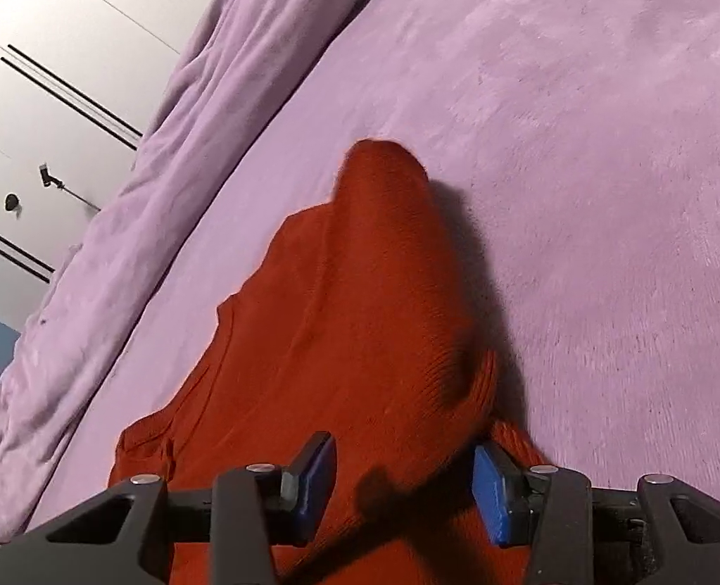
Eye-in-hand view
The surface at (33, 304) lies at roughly 2228 millimetres from the camera.
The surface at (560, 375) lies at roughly 147 millimetres from the camera.
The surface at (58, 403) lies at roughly 816 millimetres from the camera.
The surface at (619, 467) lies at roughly 116 millimetres from the camera.
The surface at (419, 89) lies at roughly 337 millimetres from the camera.
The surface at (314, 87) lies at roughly 581 millimetres from the camera.
